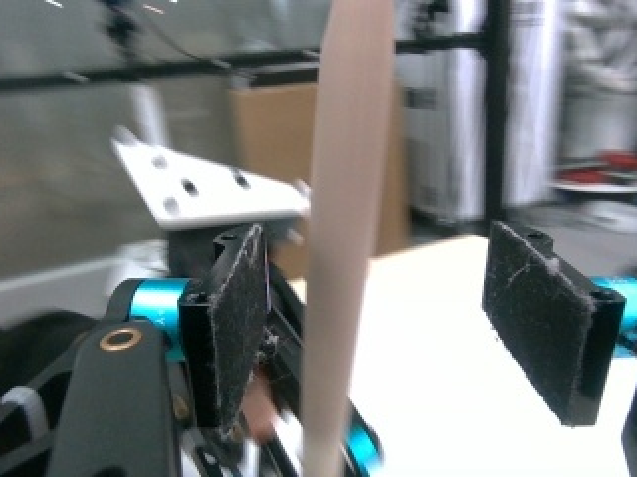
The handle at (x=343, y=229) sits 4.3 inches from the camera.
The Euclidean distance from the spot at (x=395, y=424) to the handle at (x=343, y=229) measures 13.5 inches.
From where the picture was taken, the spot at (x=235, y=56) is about 43.7 inches away.
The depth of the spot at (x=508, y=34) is 45.7 inches.
